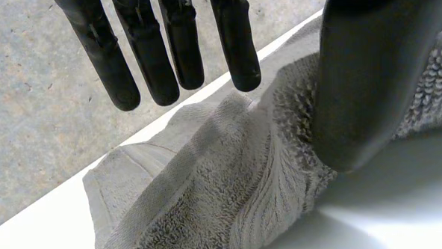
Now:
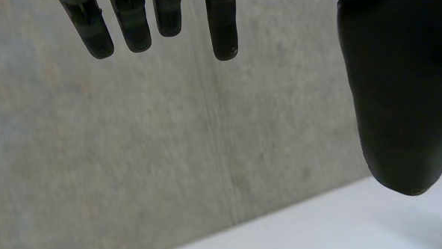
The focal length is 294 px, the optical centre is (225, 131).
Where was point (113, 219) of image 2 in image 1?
[56, 110]
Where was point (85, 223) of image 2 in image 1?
[22, 124]
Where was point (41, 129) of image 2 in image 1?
out of view
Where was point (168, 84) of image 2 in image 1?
out of view
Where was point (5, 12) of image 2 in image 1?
out of view
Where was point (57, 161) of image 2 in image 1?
out of view
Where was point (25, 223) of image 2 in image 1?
out of view
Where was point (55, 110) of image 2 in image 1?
out of view
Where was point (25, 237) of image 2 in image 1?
out of view
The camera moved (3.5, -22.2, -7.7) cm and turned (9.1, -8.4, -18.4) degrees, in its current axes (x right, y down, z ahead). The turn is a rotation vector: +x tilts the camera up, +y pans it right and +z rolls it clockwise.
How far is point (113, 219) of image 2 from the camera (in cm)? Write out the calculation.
Same point in image 1: (56, 110)
Lens distortion: small
Without the rotation = (56, 110) rotated by (-9.1, 8.4, 18.4) degrees = (117, 114)
Parallax in y = 114 - 219 = -105 px
Pixels from centre = 114 - 131 = -17 px
Depth = (focal length · move down - pixels from centre · move ahead) / parallax = (294 · (-22.2) - (-17) · (-7.7)) / (-105) = (-6526.8 - 130.9) / (-105) = -6657.7 / (-105) = 63.4 cm
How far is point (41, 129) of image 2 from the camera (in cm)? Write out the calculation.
Same point in image 1: out of view, so can't triangulate
Depth by eye ≈ 57.6 cm
